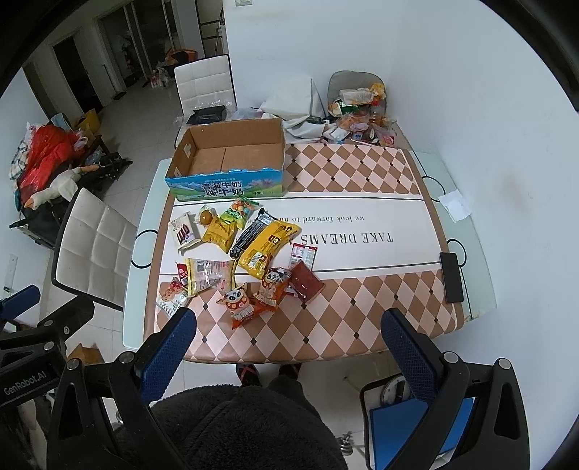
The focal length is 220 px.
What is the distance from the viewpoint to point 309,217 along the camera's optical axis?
1.780 ft

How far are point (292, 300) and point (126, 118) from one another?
3586mm

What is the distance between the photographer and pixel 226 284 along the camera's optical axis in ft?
1.458

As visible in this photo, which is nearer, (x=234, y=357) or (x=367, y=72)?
(x=234, y=357)

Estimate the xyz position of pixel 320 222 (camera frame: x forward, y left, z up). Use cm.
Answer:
(53.7, -8.1, 5.8)

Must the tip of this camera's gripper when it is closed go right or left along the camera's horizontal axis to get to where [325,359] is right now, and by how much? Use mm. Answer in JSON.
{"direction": "right", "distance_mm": 75}

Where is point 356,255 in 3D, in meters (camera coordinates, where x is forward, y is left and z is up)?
(0.500, -0.161, -0.023)

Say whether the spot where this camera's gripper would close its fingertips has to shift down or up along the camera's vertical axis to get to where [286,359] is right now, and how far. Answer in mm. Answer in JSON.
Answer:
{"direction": "down", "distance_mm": 186}

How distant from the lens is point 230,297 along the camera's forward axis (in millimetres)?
420

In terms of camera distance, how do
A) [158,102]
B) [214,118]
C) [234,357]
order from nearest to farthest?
[234,357] → [214,118] → [158,102]

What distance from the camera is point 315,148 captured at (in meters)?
0.660

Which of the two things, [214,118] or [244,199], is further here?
[214,118]

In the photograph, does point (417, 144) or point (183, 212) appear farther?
point (417, 144)

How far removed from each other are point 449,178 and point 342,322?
69.0cm

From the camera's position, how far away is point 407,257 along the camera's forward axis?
50.2 centimetres

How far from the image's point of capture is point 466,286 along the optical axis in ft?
1.563

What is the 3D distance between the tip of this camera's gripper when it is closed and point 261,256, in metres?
0.334

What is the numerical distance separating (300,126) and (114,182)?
6.093 feet

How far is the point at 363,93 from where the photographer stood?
1.034m

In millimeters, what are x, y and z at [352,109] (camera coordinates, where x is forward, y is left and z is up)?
(1097, -382, 799)

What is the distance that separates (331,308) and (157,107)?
334.2 cm

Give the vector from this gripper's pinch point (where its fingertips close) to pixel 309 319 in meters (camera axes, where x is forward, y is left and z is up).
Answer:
(0.307, -0.044, -0.112)

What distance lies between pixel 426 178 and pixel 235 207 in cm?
63.4

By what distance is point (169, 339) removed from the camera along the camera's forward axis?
0.088 m

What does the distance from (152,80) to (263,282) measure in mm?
4379

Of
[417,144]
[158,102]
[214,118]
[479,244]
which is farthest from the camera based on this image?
[158,102]

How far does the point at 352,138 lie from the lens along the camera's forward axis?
1078 mm
